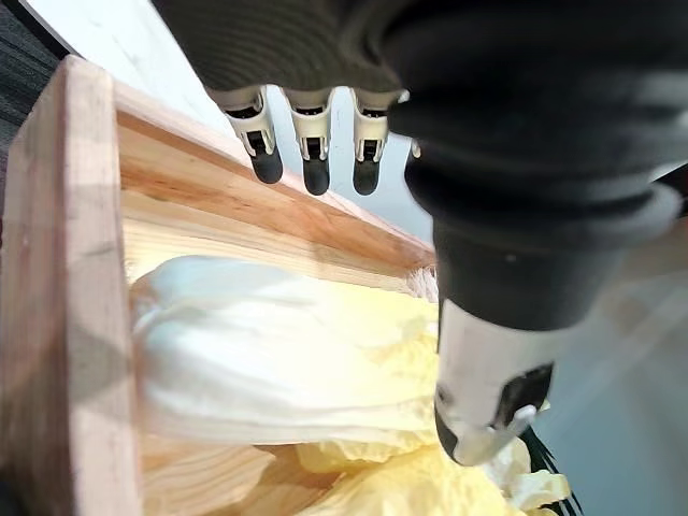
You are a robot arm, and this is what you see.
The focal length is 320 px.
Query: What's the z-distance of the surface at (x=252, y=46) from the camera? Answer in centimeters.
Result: 7.4 cm
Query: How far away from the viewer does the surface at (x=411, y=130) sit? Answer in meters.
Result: 0.066 m
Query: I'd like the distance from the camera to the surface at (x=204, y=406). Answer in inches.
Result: 5.0 in
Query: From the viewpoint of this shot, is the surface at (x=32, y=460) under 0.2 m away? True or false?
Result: true
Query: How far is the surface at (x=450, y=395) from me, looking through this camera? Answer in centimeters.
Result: 7.6 cm
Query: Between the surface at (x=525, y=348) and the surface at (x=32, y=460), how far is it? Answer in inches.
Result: 5.4 in
